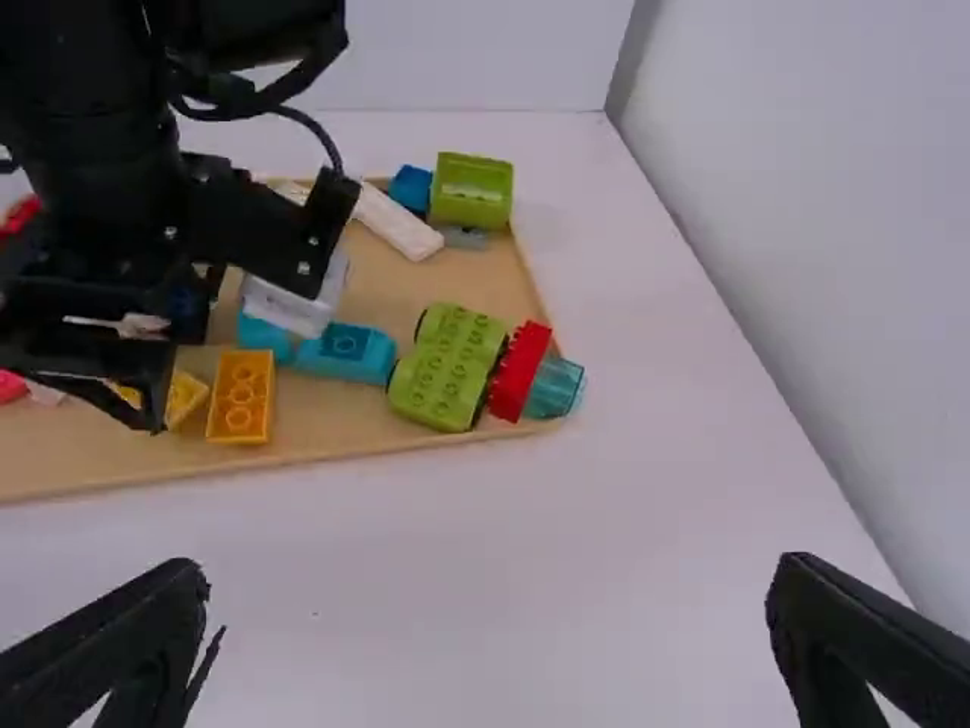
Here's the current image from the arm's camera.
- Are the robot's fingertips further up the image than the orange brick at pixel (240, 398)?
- No.
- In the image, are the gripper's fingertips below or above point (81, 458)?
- Below.
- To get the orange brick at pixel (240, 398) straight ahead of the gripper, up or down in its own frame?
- Down.
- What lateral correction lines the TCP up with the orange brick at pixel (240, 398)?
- Left by 15.1 centimeters.
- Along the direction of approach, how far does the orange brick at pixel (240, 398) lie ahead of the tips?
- About 24.4 centimeters.
